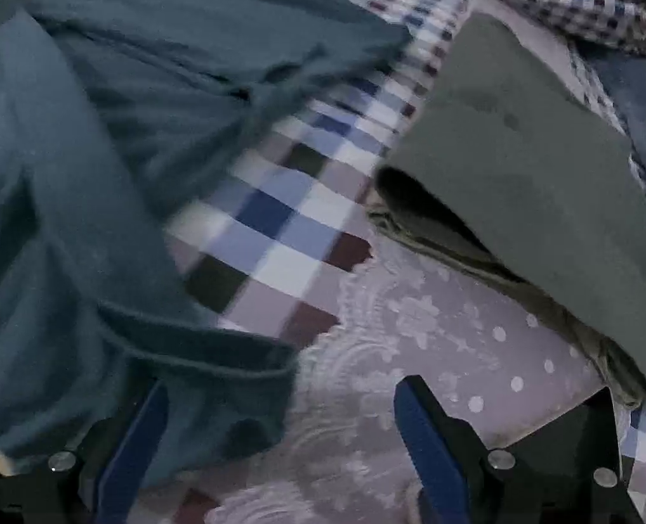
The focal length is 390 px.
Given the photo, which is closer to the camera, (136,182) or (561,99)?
(136,182)

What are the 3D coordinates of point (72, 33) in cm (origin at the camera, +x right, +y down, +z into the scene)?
(-20.4, -19.9, 23.7)

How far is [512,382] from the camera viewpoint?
19.6 cm

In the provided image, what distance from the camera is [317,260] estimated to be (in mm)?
199

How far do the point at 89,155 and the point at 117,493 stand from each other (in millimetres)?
169

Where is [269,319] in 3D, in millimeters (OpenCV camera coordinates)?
(-24, 26, 176)

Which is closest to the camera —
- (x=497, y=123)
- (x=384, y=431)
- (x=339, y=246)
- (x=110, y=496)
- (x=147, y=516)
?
(x=110, y=496)

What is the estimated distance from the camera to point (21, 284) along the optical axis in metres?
0.150

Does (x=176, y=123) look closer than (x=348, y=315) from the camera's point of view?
No

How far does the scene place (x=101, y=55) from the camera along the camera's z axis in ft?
0.752

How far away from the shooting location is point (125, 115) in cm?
20.7

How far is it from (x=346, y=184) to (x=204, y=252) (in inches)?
3.80

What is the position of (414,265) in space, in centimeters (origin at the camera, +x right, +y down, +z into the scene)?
(5.0, 0.2, 21.0)

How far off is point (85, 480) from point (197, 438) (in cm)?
8.8

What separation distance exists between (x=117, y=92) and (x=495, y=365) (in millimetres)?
287

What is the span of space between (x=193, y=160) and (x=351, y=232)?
0.313 feet

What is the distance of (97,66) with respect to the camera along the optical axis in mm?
223

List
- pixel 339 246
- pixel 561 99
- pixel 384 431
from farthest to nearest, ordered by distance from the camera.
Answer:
pixel 561 99
pixel 339 246
pixel 384 431

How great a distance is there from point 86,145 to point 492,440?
266mm

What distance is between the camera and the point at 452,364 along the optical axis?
190 millimetres

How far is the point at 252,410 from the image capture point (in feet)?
0.499

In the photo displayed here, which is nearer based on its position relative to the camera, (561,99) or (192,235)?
(192,235)

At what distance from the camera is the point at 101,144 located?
175 millimetres
